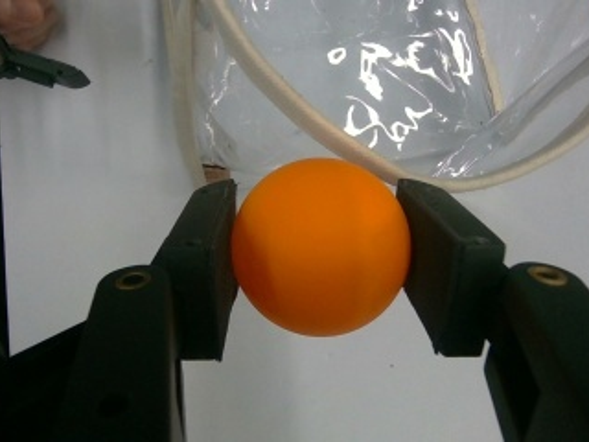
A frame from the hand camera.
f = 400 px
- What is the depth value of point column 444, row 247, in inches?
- 3.2 in
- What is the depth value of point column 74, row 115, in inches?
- 12.7 in
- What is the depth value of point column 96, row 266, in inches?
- 12.2 in
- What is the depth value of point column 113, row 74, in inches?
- 12.8 in
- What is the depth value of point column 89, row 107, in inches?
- 12.7 in
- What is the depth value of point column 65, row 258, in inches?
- 12.2 in
